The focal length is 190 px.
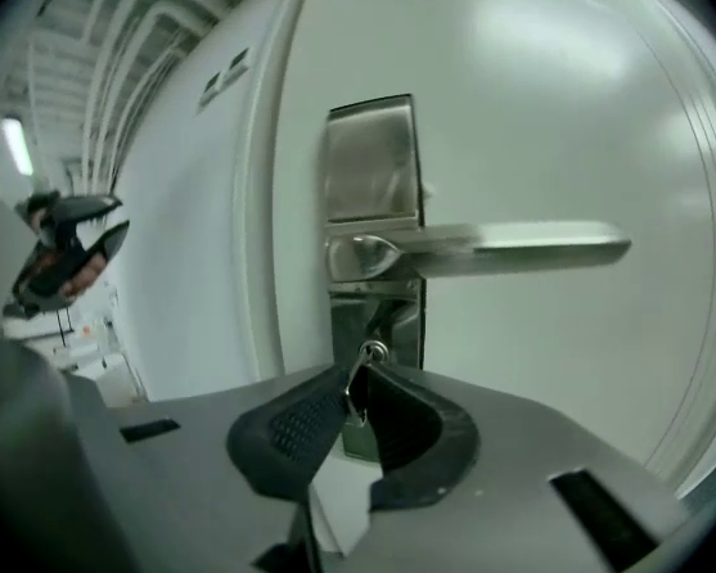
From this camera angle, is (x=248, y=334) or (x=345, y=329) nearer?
(x=345, y=329)

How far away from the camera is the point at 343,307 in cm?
14.5

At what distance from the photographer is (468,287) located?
0.13 meters

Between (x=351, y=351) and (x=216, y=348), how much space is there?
0.31 m

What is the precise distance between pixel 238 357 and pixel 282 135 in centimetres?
32.5

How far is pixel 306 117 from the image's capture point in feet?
0.47

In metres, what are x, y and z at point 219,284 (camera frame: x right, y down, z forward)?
(-0.229, 0.000, 0.281)

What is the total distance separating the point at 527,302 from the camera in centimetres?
11.3

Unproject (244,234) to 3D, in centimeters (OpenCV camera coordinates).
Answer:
(-14.7, -6.6, 22.5)

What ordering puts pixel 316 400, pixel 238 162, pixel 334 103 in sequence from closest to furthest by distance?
pixel 316 400 → pixel 334 103 → pixel 238 162

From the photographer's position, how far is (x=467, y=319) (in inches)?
5.08

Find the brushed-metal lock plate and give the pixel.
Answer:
(373,201)

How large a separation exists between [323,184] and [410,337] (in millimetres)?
140

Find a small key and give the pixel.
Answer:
(360, 392)

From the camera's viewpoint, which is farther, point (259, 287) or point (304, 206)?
point (259, 287)

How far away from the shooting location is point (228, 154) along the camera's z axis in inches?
9.64

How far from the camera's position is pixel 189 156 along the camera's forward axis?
0.32 m

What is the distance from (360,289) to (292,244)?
0.254 ft

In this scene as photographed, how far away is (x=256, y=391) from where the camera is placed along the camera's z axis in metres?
0.07
